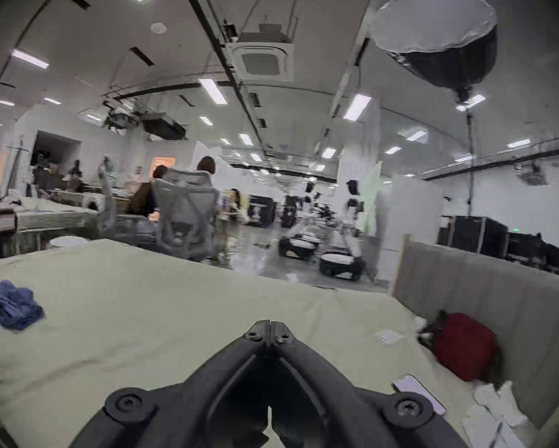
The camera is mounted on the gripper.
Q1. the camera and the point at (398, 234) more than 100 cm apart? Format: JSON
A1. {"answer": true}

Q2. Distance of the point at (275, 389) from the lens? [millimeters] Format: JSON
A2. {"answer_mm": 75}

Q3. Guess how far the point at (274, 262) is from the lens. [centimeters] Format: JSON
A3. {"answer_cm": 332.4}

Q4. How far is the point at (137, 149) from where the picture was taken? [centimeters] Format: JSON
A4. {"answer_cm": 580.7}

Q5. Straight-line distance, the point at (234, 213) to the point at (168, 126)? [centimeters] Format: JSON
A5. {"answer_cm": 544.8}

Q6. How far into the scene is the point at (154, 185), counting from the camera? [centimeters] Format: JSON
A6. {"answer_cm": 124.5}

